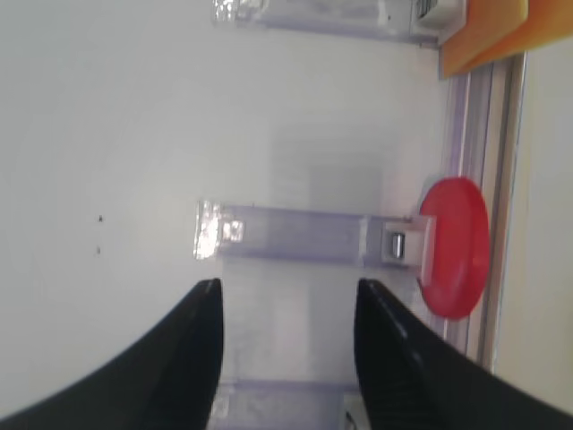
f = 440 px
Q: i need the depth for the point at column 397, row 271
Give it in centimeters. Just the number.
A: 30.4
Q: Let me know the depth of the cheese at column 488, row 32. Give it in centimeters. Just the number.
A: 23.6
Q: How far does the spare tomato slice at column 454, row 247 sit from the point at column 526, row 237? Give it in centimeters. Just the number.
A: 10.4
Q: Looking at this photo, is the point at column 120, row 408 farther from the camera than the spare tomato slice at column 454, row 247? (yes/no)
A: No.
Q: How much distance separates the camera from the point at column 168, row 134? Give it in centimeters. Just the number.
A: 29.1
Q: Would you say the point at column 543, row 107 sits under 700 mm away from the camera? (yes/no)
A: Yes.
